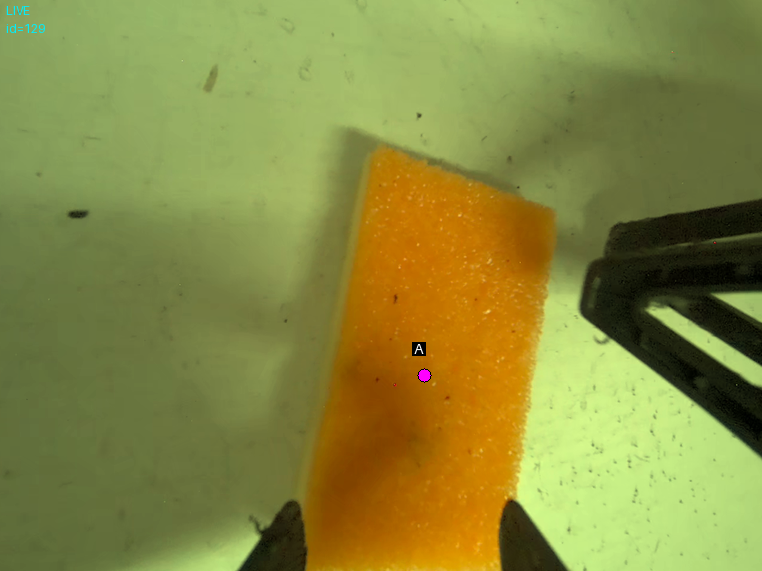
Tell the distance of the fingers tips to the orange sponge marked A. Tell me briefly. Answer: Roughly 41 millimeters.
